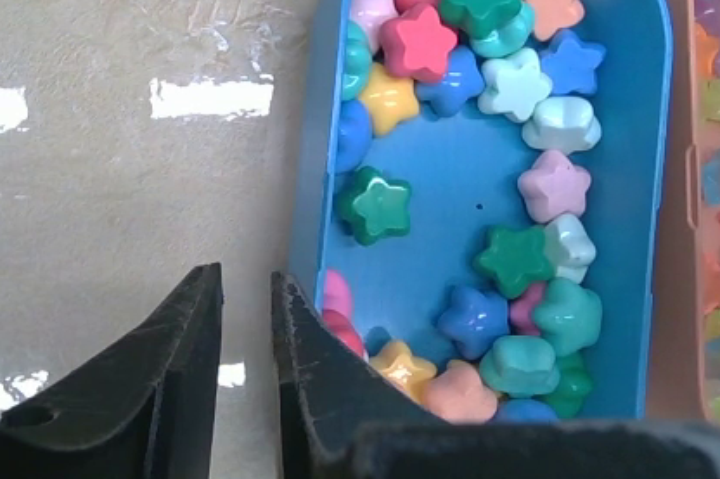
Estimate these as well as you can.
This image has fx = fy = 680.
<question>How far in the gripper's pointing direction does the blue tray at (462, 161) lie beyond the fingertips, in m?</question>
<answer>0.070</answer>
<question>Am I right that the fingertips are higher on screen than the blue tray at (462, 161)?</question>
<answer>no</answer>
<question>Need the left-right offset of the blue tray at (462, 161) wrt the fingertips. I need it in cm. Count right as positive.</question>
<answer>6.8</answer>
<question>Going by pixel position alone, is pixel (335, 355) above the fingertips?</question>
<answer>no</answer>
